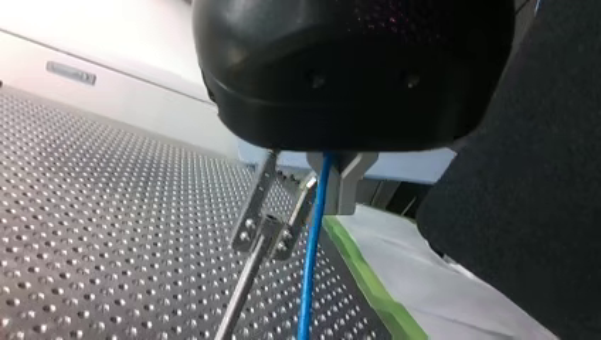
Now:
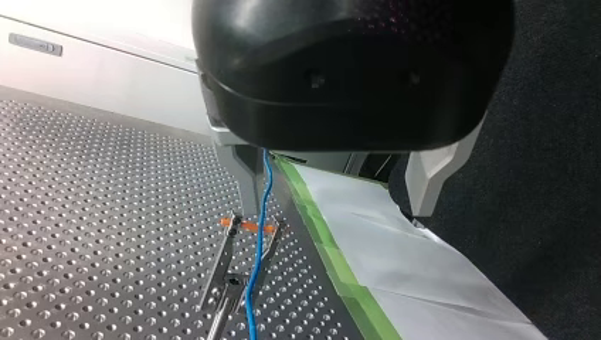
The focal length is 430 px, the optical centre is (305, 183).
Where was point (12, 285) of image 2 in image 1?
[17, 249]
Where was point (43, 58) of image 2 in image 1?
[77, 87]
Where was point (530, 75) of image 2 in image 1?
[568, 103]
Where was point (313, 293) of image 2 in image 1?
[344, 302]
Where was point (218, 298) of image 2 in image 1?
[253, 232]
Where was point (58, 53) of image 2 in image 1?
[92, 82]
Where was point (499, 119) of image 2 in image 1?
[536, 148]
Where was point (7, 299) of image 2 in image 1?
[10, 260]
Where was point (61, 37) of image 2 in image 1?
[94, 67]
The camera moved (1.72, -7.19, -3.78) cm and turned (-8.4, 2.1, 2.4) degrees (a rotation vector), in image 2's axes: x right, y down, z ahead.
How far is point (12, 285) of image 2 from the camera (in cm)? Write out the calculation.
In image 1: (17, 249)
Lens distortion: small
Without the rotation = (17, 249) rotated by (8.4, -2.1, -2.4) degrees = (0, 199)
Parallax in y = 199 - 285 = -86 px
Pixels from centre = 199 - 183 = 16 px
Depth = (focal length * move down - pixels from centre * move ahead) / parallax = (430 * (-7.19) - 16 * (-3.78)) / (-86) = (-3091.7 - (-60.48)) / (-86) = -3031.22 / (-86) = 35.2 cm
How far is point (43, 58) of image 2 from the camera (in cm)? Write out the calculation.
In image 1: (77, 87)
Lens distortion: small
Without the rotation = (77, 87) rotated by (8.4, -2.1, -2.4) degrees = (40, 26)
Parallax in y = 26 - 58 = -32 px
Pixels from centre = 26 - 183 = -157 px
Depth = (focal length * move down - pixels from centre * move ahead) / parallax = (430 * (-7.19) - (-157) * (-3.78)) / (-32) = (-3091.7 - 593.46) / (-32) = -3685.16 / (-32) = 115.2 cm
